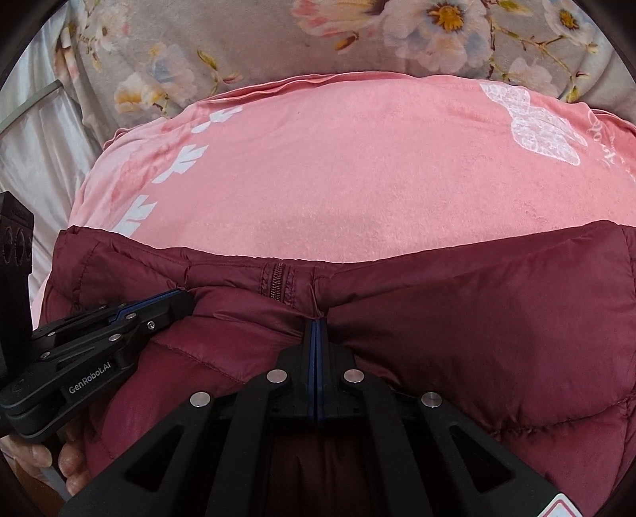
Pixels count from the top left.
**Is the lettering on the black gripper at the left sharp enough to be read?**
Yes, it is legible.

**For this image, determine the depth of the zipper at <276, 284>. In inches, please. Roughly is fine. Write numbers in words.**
five inches

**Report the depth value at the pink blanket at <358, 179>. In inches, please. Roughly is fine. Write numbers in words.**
eight inches

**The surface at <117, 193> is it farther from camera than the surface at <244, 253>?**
yes

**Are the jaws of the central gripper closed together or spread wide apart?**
The jaws of the central gripper are closed together.

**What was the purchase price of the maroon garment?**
The photo cannot tell.

